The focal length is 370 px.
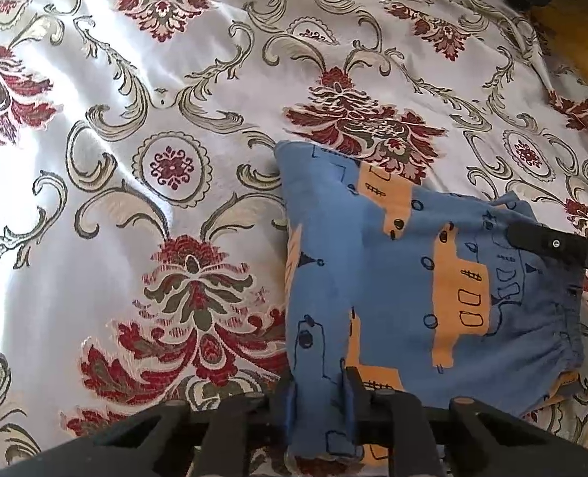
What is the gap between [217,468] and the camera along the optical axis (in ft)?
0.20

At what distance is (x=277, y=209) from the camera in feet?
0.89

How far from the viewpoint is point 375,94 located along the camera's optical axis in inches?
16.43

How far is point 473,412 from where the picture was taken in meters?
0.08

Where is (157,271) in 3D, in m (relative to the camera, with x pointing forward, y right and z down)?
(0.214, -0.085, 0.018)

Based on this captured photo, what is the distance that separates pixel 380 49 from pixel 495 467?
51.1 cm

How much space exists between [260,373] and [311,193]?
109mm

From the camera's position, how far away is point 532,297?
21.0 cm

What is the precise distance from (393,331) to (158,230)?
15.9 cm

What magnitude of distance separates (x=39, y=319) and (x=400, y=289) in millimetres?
217

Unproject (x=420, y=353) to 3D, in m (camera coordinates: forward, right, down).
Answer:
(0.183, 0.069, 0.062)

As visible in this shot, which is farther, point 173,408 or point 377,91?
point 377,91

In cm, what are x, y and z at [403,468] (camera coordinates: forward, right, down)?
(5.8, 2.1, 4.4)

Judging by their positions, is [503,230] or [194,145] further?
[194,145]

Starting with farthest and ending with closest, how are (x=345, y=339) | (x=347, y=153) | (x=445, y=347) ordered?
(x=347, y=153) > (x=445, y=347) > (x=345, y=339)

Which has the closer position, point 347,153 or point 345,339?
point 345,339

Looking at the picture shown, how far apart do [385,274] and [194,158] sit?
0.594ft

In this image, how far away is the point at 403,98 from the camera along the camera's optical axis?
42.1cm

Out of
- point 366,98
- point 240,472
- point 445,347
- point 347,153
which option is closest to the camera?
point 240,472

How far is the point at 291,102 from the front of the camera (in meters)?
0.38

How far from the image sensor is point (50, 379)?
157mm

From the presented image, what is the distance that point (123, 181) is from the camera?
0.792ft

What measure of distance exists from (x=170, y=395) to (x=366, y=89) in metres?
0.40
